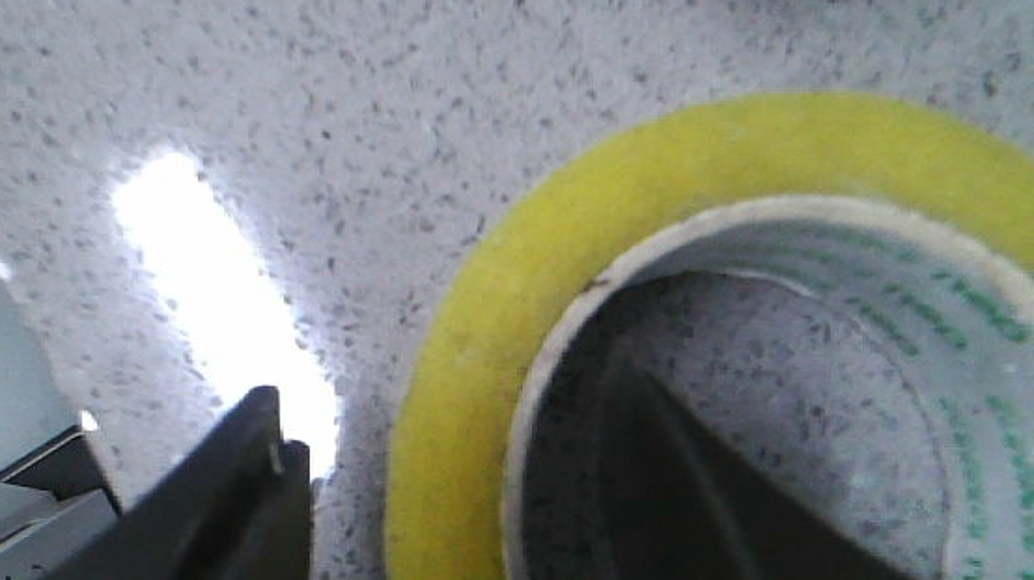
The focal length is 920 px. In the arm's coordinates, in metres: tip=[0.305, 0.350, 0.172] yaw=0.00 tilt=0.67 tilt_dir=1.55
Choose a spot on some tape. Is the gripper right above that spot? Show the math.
Tape: at (816, 189)
Spot straight below the gripper: (454, 447)
Offset right in the picture: about 0.049 m
Offset up in the picture: about 0.032 m
Picture right, in the arm's axes = (cos(yaw), sin(yaw)) = (cos(0.00), sin(0.00)) = (1.000, 0.000)
Picture up, in the arm's axes = (-sin(yaw), cos(yaw)) = (0.000, 1.000)
Move = offset right * picture right + offset up * picture up = 0.049 * (1.000, 0.000) + 0.032 * (0.000, 1.000) = (0.049, 0.032) m
Goal = tip + move = (0.305, 0.350) + (0.049, 0.032) = (0.354, 0.382) m
Length of the move = sqrt(0.049^2 + 0.032^2) = 0.059 m
Lined up (within 0.02 m)? 0.059 >= 0.02, so no
